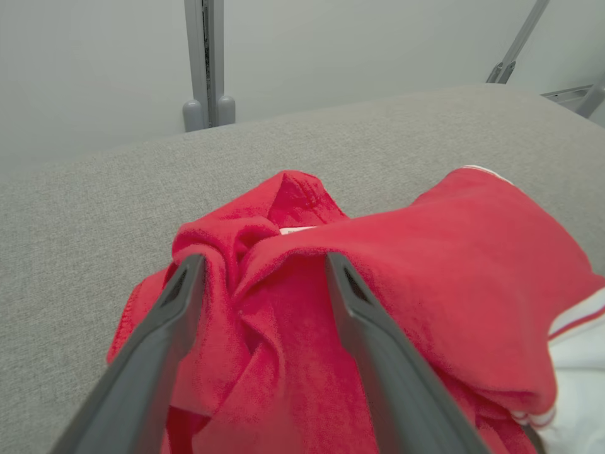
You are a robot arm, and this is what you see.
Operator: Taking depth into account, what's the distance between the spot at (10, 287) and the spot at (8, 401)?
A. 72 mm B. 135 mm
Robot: A
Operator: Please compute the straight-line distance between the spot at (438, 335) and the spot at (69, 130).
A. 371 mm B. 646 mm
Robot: B
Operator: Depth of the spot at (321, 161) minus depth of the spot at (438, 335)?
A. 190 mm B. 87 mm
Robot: A
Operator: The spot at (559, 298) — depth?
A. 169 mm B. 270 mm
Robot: A
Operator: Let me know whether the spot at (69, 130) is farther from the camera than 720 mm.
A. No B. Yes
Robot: A
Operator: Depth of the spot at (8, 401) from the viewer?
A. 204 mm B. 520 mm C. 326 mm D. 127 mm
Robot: D
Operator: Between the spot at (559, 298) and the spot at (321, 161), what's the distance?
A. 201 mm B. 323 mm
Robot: A
